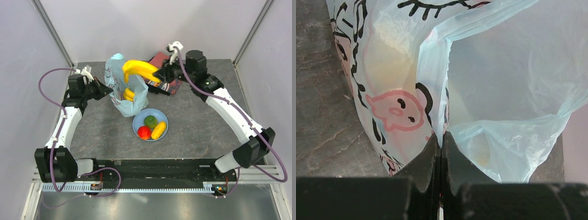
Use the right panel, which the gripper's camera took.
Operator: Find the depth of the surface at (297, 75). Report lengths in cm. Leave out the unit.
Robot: 28
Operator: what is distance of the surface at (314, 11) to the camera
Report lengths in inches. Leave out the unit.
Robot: 12
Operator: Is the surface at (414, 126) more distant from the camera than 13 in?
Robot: No
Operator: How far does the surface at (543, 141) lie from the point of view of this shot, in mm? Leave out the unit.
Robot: 254
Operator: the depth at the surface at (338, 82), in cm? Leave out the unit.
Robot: 31
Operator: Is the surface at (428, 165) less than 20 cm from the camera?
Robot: Yes
